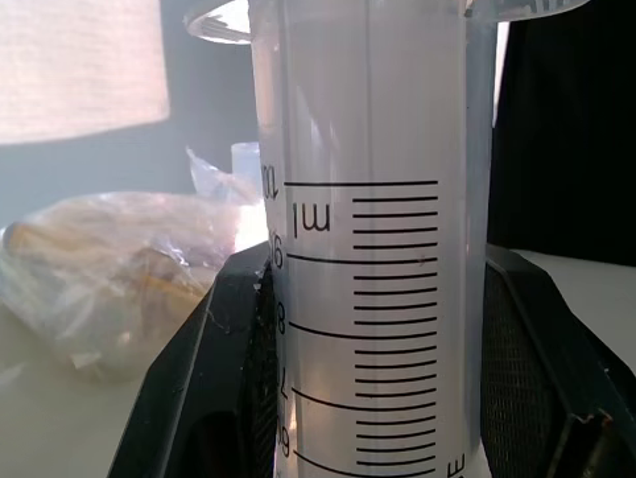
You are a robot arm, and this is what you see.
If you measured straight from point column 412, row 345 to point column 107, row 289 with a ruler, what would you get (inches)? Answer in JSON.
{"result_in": 14.4}
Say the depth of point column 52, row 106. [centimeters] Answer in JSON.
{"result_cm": 72.9}
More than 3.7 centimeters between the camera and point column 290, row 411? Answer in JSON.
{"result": true}
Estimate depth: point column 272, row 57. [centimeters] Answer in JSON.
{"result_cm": 7.5}
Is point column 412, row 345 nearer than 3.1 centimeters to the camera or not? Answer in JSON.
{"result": false}
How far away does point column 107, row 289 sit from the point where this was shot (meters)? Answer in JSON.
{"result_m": 0.398}
